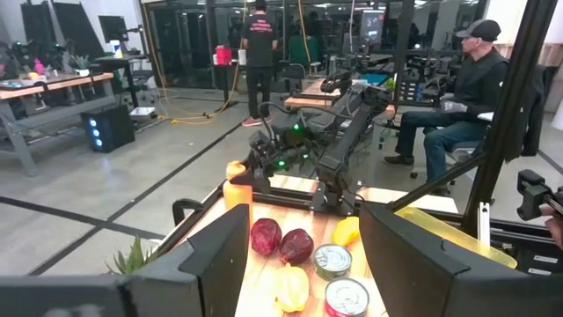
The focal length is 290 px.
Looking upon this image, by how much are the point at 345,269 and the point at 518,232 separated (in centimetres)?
49.6

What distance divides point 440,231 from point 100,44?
4482mm

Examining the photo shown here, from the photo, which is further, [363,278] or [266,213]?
[266,213]

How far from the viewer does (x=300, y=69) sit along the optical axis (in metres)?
4.37

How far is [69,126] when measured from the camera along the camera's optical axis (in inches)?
144.12

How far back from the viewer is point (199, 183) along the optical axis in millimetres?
2793

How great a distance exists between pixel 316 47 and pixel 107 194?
353.3 centimetres

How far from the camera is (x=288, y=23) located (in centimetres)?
446.3

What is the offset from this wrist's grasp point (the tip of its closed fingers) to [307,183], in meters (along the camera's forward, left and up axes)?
(0.911, -0.076, -0.060)

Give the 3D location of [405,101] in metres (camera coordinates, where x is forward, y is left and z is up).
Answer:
(2.050, -0.886, 0.430)

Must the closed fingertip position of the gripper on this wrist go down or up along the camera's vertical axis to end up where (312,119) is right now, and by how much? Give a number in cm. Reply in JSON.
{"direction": "up", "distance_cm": 12.6}

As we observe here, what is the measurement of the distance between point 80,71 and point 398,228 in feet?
14.00

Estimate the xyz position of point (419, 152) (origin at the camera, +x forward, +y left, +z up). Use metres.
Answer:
(3.074, -1.472, 0.092)

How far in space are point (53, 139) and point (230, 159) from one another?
2423mm

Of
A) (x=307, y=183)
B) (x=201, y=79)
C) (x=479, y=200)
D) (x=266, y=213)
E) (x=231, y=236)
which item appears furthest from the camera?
(x=201, y=79)

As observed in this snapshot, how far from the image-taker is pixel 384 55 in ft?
9.22

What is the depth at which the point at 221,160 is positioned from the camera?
10.604 feet

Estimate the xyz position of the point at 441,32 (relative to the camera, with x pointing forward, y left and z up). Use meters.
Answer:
(4.027, -2.254, 1.842)

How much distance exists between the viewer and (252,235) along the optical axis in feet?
2.31

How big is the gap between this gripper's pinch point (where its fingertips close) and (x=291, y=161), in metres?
0.58

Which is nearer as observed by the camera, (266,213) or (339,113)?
(339,113)

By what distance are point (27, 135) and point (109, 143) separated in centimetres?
83.4

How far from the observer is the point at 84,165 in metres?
3.18

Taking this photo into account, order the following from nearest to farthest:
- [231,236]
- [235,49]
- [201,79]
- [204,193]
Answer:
[231,236], [204,193], [235,49], [201,79]

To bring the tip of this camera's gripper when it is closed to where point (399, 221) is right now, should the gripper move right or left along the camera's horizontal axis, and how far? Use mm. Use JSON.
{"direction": "right", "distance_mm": 26}

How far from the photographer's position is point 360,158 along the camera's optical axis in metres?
2.99
